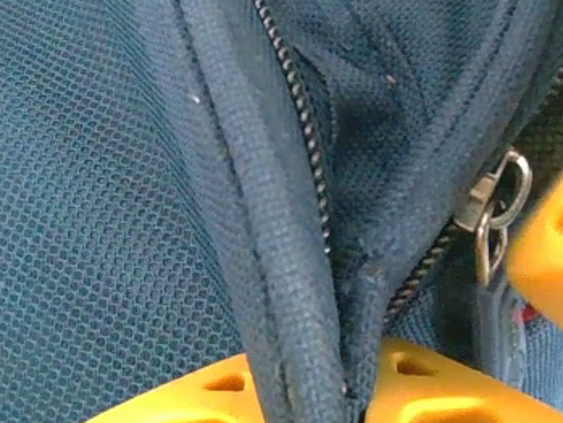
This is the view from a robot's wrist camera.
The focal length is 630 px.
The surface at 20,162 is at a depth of 153 millimetres.
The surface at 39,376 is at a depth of 138 millimetres.
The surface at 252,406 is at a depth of 74 millimetres.
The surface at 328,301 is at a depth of 72 millimetres.
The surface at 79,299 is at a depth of 140 millimetres.
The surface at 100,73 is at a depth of 155 millimetres.
